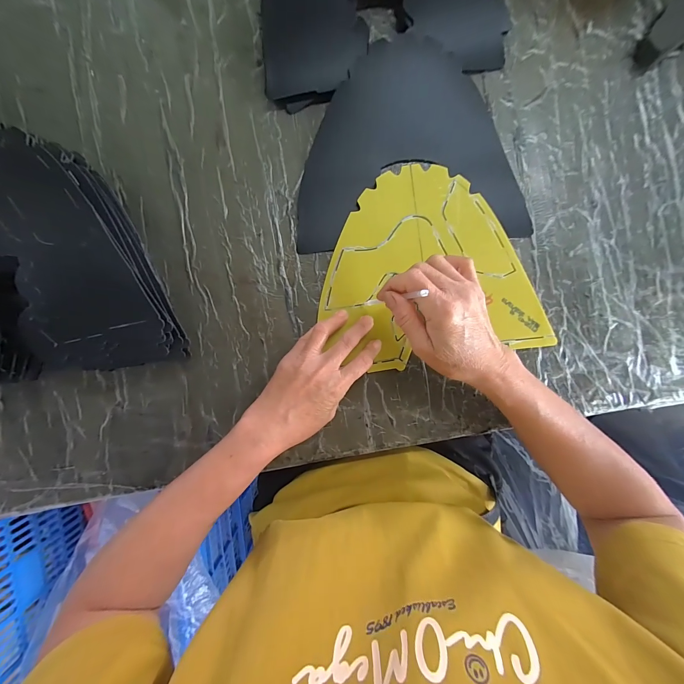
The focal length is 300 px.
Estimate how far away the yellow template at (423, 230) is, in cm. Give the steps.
Edges: (317, 320), (550, 321)
Physical size ≈ 25.7 cm
Apparent size = √((550 − 317)² + (321 − 320)²) = 233 px
Distance = focal length × physical size ÷ apparent size = 300 × 25.7 ÷ 233 = 33.1 cm
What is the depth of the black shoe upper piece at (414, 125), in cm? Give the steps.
Edges: (297, 221), (532, 222)
Physical size ≈ 25.8 cm
Apparent size = √((532 − 297)² + (222 − 221)²) = 235 px
Distance = focal length × physical size ÷ apparent size = 300 × 25.8 ÷ 235 = 32.9 cm
